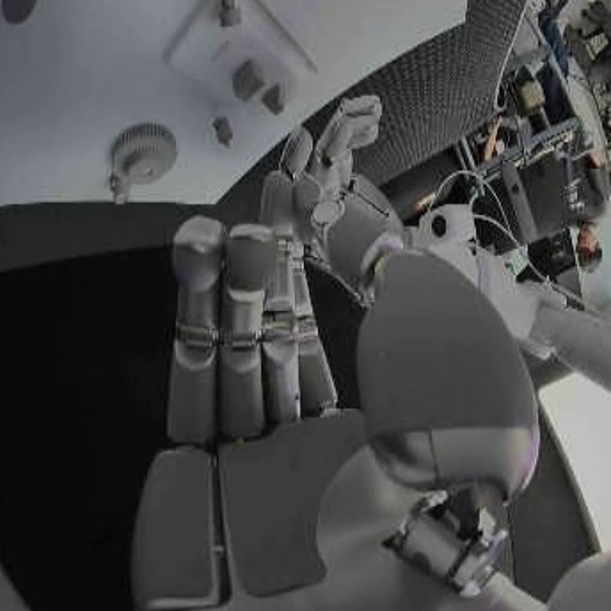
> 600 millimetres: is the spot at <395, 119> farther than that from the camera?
Nope
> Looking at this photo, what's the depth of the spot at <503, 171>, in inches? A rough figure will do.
35 inches
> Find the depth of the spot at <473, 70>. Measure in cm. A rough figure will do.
22 centimetres
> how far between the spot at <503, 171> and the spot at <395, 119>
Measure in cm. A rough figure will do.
107 centimetres
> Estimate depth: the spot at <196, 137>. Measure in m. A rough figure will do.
0.20 metres
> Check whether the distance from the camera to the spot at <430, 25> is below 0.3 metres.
Yep
